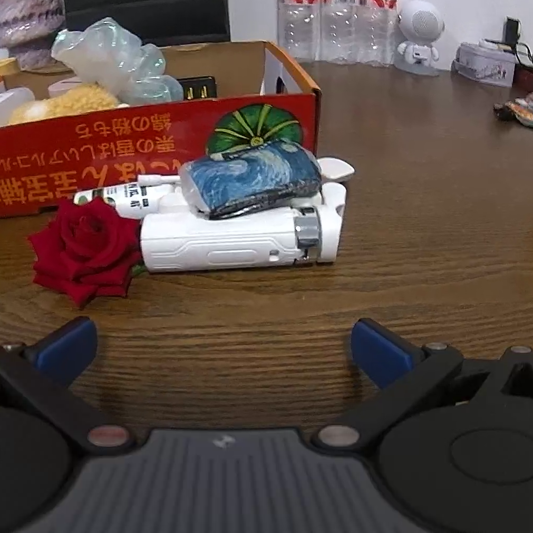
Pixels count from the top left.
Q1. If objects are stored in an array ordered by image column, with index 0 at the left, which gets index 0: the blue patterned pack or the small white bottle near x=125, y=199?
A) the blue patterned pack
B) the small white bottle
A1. B

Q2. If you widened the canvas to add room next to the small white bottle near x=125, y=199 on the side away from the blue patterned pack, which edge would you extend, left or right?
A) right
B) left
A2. B

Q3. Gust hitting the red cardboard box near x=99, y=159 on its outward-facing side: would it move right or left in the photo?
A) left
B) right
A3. B

